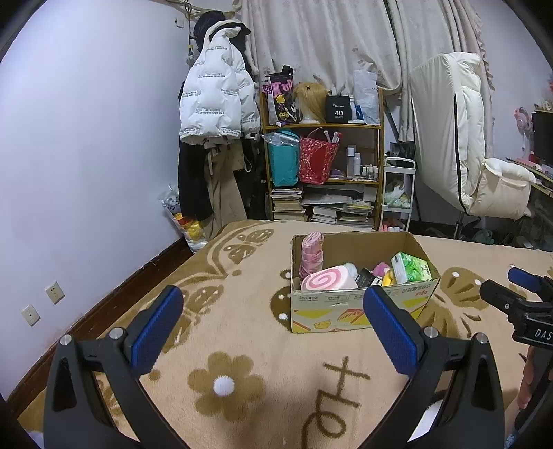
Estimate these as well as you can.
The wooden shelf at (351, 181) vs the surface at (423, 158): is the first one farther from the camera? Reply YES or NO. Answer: YES
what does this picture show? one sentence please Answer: a room with an open cardboard box of pink rolls and packs on a flower-patterned floor covering, in front of a shelf, hanging coats and curtains, with blue gripper fingers at the bottom.
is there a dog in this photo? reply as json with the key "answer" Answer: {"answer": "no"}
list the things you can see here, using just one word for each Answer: box, rolls, shelf, coats, curtains, bags, bottles, outlets, wall, gripper
